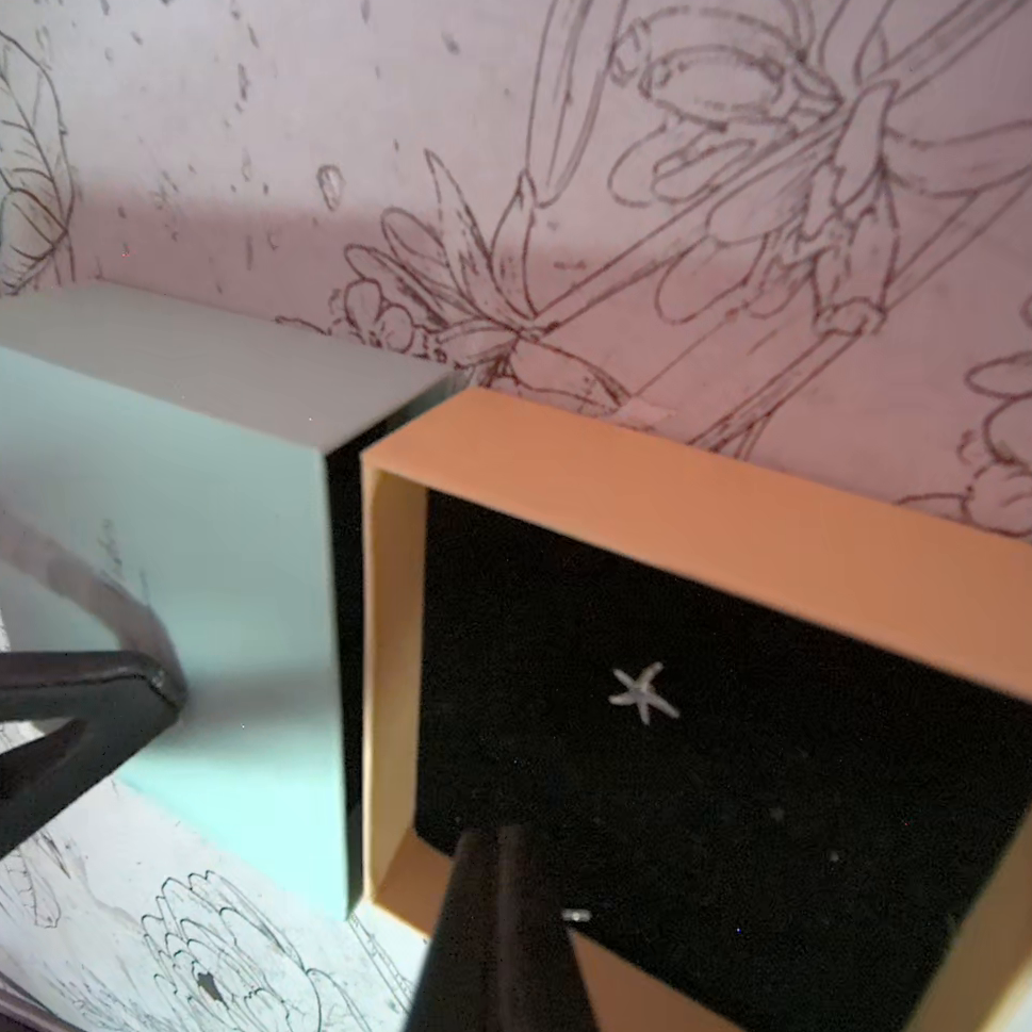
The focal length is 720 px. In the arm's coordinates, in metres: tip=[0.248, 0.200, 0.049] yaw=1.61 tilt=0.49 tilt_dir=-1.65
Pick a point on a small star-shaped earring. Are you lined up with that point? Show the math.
Small star-shaped earring: at (637, 695)
Where the gripper would land: (564, 759)
Error right in the image ≈ 0.010 m
Error up in the image ≈ 0.017 m
Image right, in the arm's axes = (cos(yaw), sin(yaw)) = (cos(1.61), sin(1.61)) = (-0.039, 0.999)
Image up, in the arm's axes = (-sin(yaw), cos(yaw)) = (-0.999, -0.039)
Move = error right * image right + error up * image up = 0.010 * (-0.039, 0.999) + 0.017 * (-0.999, -0.039) = (-0.017, 0.009) m
New position = tip + move = (0.248, 0.200) + (-0.017, 0.009) = (0.231, 0.209) m
Distance to move = sqrt((-0.017)^2 + 0.009^2) = 0.019 m
Lined up (within 0.02 m)? 0.019 < 0.02, so yes
